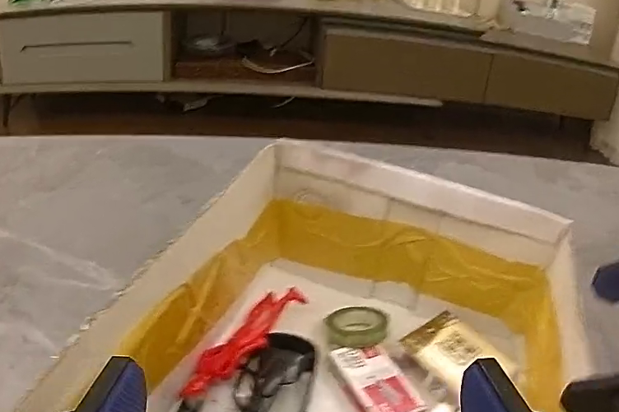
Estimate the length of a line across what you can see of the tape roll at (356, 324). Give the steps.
True span ~ 4.6 cm
Opposite edges: (325, 328), (388, 328)
Apparent span = 388 - 325 = 63 px
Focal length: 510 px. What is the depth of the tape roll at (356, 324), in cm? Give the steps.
Depth = focal length * true span / apparent span = 510 * 4.6 / 63 = 37.2 cm
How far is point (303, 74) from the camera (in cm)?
162.1
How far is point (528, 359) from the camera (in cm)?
34.0
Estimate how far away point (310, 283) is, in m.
0.42
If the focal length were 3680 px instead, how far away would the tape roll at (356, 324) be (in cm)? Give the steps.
Depth = focal length * true span / apparent span = 3680 * 4.6 / 63 = 268.7 cm
